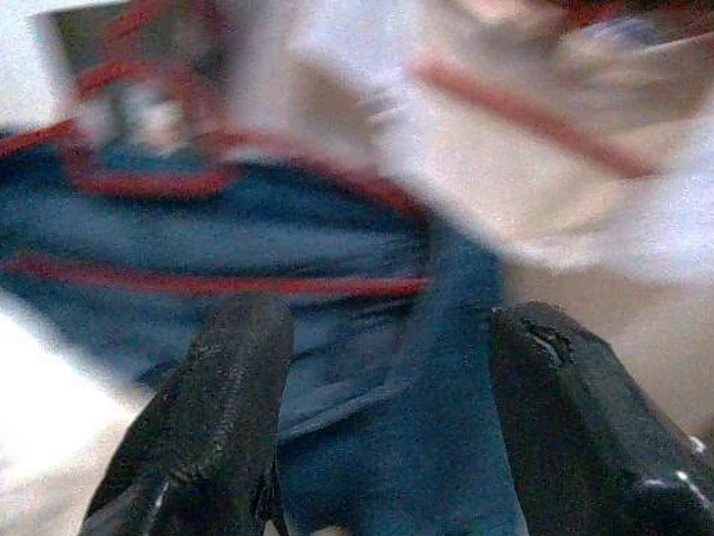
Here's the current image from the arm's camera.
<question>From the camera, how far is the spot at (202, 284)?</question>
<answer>It's about 11.6 inches away.</answer>
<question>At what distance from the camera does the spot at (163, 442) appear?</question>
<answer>Roughly 2.5 inches.</answer>
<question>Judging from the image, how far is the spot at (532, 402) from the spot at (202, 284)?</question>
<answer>roughly 9.5 inches</answer>
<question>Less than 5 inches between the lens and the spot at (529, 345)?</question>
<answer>Yes</answer>
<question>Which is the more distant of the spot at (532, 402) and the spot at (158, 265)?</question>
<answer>That's the spot at (158, 265).</answer>
